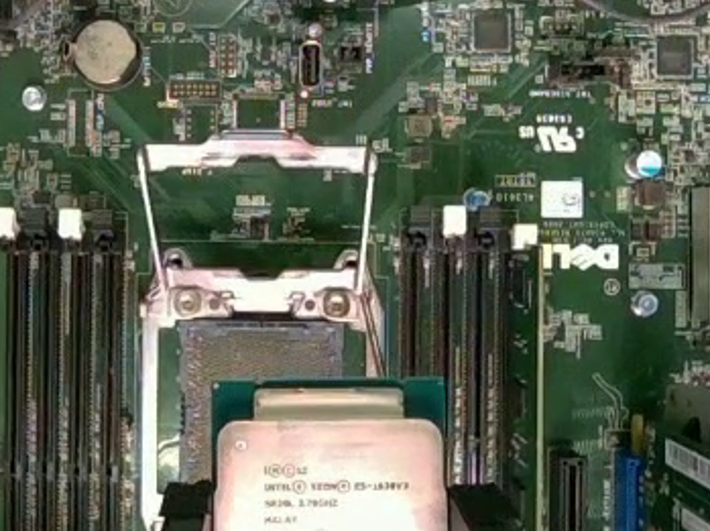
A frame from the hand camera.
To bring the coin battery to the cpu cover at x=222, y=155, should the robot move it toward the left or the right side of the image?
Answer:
Right
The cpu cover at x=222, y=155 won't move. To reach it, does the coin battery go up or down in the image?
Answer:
Down
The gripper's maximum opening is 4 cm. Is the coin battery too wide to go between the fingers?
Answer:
No
